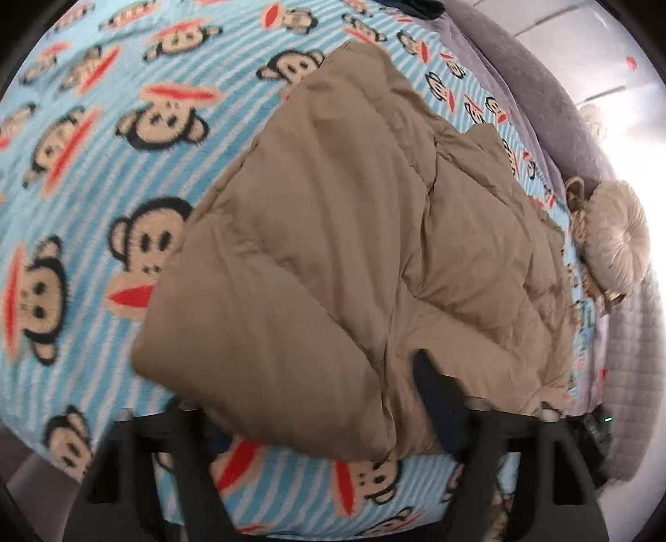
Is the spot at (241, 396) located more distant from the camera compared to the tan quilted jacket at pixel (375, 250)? No.
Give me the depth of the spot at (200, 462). 50 millimeters.
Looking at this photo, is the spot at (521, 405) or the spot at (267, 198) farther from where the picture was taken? The spot at (521, 405).
